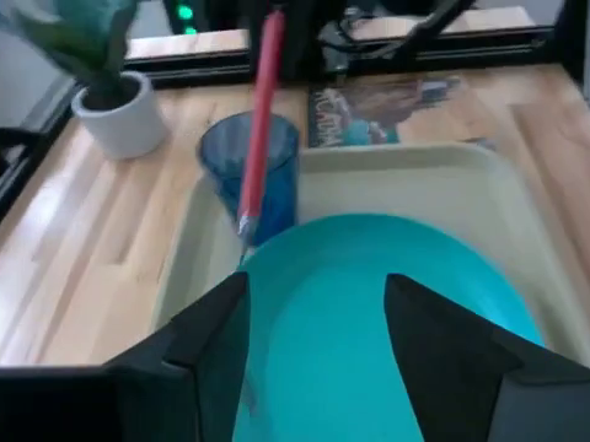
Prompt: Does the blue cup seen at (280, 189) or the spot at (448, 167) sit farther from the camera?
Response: the spot at (448, 167)

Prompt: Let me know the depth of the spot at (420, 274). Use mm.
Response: 358 mm

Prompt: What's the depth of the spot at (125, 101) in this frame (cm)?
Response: 51.6 cm

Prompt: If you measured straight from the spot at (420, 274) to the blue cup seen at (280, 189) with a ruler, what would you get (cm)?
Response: 14.7 cm

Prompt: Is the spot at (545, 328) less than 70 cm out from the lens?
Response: yes

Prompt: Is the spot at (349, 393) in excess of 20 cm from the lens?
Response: yes

